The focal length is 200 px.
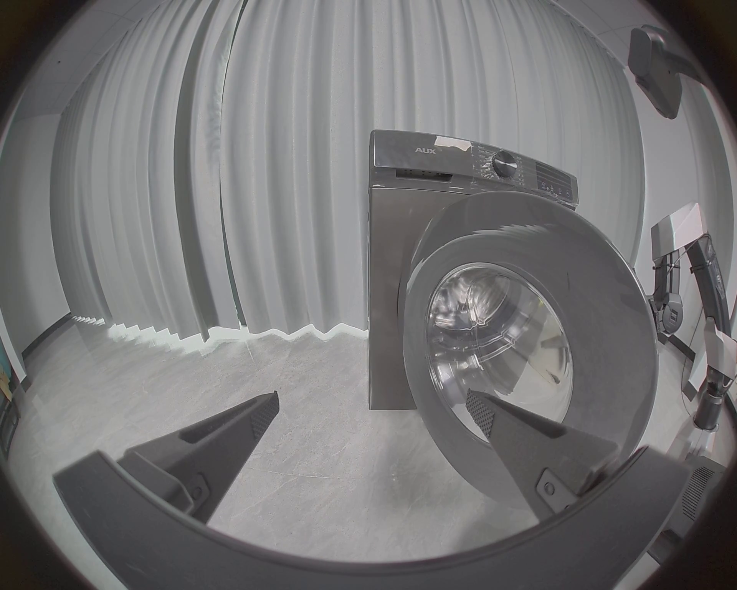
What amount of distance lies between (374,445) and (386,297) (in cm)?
48.5

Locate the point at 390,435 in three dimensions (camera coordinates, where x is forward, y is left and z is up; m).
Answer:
(0.583, -0.074, -0.470)

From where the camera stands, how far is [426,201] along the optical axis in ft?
1.27

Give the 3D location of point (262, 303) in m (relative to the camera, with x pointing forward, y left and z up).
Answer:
(1.033, 0.585, -0.046)

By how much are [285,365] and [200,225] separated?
81.4cm

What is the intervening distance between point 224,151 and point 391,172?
880 millimetres

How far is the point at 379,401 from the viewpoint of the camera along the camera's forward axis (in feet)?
2.09

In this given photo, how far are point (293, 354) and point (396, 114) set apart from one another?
122.8 cm

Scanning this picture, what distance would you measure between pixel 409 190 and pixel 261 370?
93.7 cm

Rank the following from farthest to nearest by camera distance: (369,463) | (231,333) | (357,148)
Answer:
(231,333) > (357,148) > (369,463)

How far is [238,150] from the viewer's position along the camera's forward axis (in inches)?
27.56

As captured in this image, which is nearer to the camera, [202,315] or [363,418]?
[363,418]

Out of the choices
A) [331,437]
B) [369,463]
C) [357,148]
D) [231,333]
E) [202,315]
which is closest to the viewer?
[369,463]

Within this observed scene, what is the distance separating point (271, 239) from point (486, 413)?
1.00m

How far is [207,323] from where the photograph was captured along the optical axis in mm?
961

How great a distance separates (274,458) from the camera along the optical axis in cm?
48.3

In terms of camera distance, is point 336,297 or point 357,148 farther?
point 336,297

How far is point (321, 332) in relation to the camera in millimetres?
1083

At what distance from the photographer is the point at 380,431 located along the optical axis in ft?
1.97

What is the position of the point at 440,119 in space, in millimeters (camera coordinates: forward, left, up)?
(684, -323, 785)

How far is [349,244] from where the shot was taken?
2.989 ft

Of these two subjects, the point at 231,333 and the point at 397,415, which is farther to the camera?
the point at 231,333

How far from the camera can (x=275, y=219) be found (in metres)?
0.85
